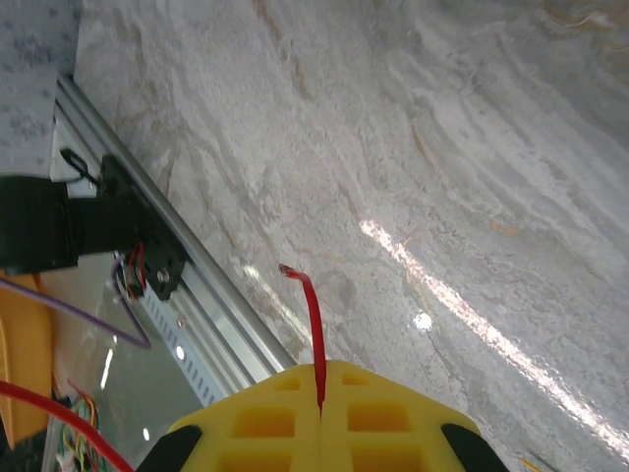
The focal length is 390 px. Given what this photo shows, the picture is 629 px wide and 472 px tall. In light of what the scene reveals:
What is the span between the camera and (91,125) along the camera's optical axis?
1.640ft

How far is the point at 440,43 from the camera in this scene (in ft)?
0.629

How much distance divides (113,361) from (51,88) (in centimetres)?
41.6

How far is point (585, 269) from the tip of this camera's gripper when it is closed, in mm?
134

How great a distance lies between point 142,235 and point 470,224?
0.336 m

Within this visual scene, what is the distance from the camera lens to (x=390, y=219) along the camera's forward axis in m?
0.221

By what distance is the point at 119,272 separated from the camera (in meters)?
0.484

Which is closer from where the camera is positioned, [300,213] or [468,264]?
[468,264]

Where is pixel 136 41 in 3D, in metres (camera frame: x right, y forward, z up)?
(-0.188, 0.397, 0.203)

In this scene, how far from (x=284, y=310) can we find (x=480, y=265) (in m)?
0.149

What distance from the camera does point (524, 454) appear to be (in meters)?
0.185

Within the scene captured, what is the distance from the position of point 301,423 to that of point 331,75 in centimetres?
21.8

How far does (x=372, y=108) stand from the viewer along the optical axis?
0.725 ft

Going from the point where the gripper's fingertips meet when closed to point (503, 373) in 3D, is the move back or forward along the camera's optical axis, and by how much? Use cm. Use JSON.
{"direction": "forward", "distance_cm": 9.4}

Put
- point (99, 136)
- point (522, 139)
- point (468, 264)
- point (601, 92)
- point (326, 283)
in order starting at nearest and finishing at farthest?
point (601, 92) < point (522, 139) < point (468, 264) < point (326, 283) < point (99, 136)

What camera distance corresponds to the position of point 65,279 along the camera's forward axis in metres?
0.640

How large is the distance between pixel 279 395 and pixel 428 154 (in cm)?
16.2

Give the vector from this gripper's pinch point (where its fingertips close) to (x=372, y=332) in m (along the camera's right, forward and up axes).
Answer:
(0.034, 0.144, -0.024)

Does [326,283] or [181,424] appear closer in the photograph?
[181,424]

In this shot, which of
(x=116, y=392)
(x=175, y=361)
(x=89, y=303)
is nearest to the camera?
(x=175, y=361)

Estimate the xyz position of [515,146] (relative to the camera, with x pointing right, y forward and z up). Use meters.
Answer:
(0.091, 0.174, 0.041)

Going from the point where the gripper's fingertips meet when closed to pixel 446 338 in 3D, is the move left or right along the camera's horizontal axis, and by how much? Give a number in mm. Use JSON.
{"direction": "right", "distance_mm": 69}

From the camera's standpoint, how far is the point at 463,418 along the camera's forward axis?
65mm

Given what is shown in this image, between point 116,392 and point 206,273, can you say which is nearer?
point 206,273

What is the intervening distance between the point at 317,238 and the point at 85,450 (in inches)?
22.21

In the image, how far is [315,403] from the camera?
71 millimetres

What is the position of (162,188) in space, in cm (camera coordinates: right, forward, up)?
(-15.6, 39.1, 4.9)
